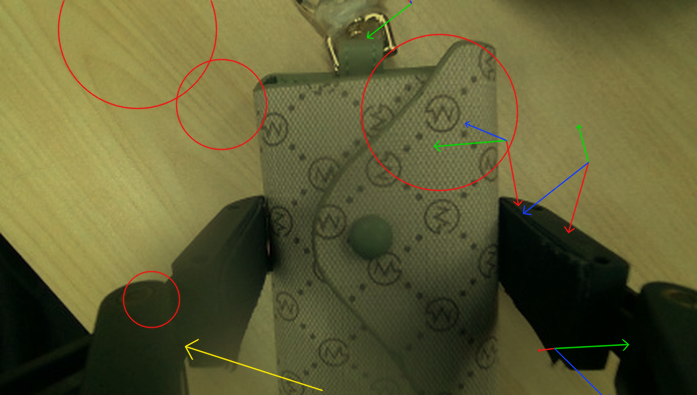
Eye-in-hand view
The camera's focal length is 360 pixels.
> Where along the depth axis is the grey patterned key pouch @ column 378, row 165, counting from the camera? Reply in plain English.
It's 8 centimeters away.
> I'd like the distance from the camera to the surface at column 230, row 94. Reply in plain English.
That's 11 centimeters.
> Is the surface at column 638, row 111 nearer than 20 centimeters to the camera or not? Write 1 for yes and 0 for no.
1
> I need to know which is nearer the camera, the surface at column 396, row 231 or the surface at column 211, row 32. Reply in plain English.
The nearer one is the surface at column 396, row 231.
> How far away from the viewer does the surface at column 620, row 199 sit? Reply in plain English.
11 centimeters.
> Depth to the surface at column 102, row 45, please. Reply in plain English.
The camera is 12 centimeters from the surface at column 102, row 45.
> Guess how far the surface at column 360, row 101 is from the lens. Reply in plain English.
The camera is 9 centimeters from the surface at column 360, row 101.
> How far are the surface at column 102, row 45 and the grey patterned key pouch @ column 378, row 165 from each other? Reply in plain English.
It comes to 10 centimeters.
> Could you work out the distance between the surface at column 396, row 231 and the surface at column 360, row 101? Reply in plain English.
3 centimeters
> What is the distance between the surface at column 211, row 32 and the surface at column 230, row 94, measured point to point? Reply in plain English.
Looks like 2 centimeters.
